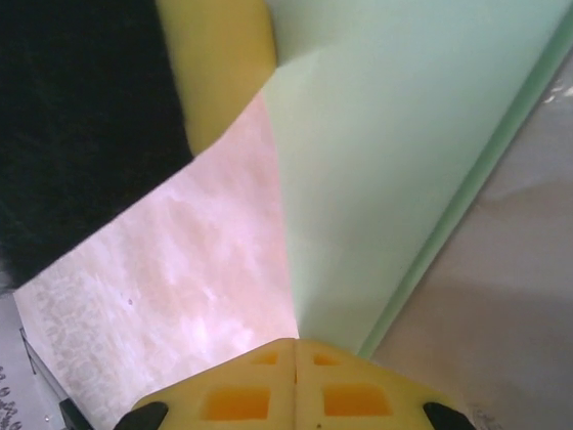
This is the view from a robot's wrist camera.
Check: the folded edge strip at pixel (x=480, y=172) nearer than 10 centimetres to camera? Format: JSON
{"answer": true}
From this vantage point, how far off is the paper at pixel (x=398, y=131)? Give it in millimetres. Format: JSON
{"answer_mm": 74}
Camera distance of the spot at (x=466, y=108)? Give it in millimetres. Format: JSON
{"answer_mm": 64}
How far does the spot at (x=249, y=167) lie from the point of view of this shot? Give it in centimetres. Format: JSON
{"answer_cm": 10.8}
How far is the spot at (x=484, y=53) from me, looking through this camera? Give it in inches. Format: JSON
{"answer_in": 2.4}
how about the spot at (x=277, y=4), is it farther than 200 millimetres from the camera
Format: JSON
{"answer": false}
